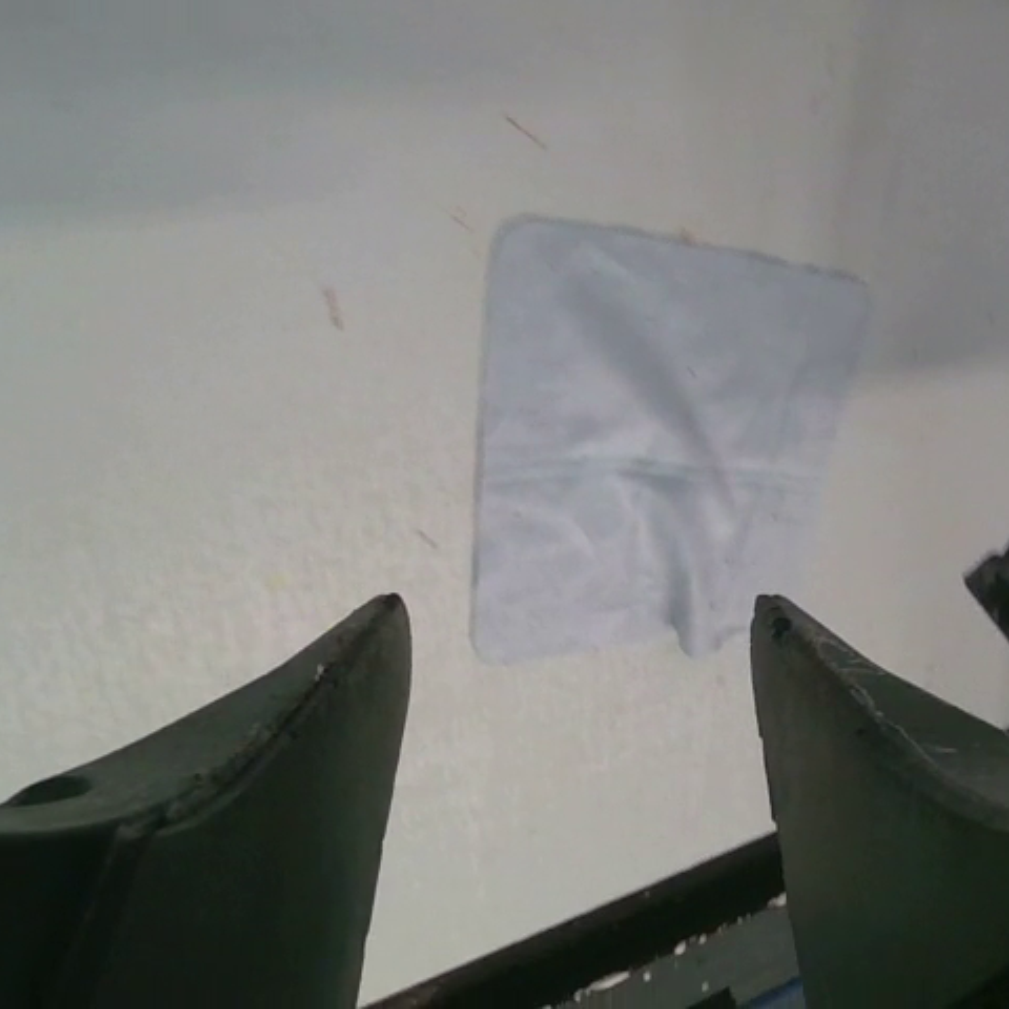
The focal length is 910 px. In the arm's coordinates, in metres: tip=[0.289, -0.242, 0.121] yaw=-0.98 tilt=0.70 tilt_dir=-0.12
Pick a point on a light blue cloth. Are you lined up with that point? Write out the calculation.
Light blue cloth: at (650, 431)
Going straight down, the gripper lands at: (379, 442)
Error right in the image ~ 0.085 m
Error up in the image ~ -0.010 m
Image right, in the arm's axes = (cos(yaw), sin(yaw)) = (cos(-0.98), sin(-0.98)) = (0.557, -0.830)
Image up, in the arm's axes = (-sin(yaw), cos(yaw)) = (0.830, 0.557)
Move = error right * image right + error up * image up = 0.085 * (0.557, -0.830) + (-0.010) * (0.830, 0.557) = (0.039, -0.076) m
Goal = tip + move = (0.289, -0.242) + (0.039, -0.076) = (0.328, -0.318) m
Length of the move = sqrt(0.039**2 + (-0.076)**2) = 0.085 m
Lined up (within 0.02 m)? 0.085 >= 0.02, so no
